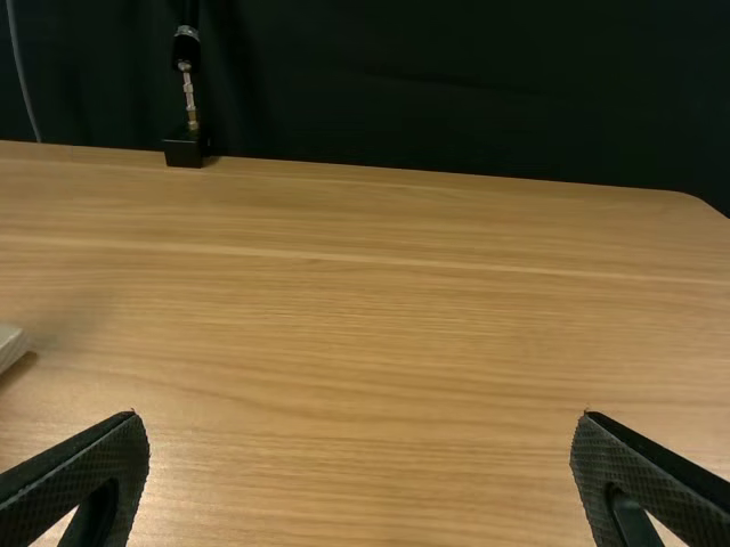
Is it more than 40 centimeters from the camera to point (x=453, y=45)?
A) Yes
B) No

A

Which of point (x=25, y=58) and point (x=487, y=422) is the camera farther from?
A) point (x=487, y=422)
B) point (x=25, y=58)

B

Camera distance of point (x=218, y=23)?
A) 61.4 centimeters
B) 88.2 centimeters

A

Give me the range from the camera to point (x=416, y=350).
A) 58.3 centimeters
B) 32.5 centimeters

B

does point (x=364, y=256) sit closer to the lens than point (x=408, y=125) does
A) Yes
B) No

A

Any idea how far point (x=408, y=125) is from point (x=25, y=58)?
A) 118.1 centimeters
B) 56.5 centimeters

B

